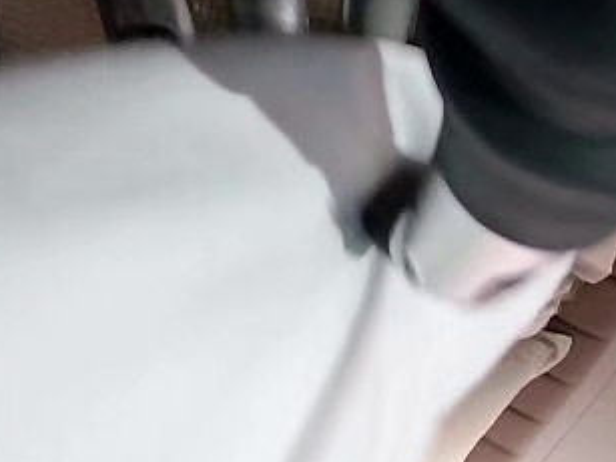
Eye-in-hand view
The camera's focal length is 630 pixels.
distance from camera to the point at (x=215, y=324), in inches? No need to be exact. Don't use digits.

Four inches.

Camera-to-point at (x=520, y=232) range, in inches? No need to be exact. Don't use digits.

Four inches.

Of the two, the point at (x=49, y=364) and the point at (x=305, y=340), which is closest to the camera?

The point at (x=49, y=364).

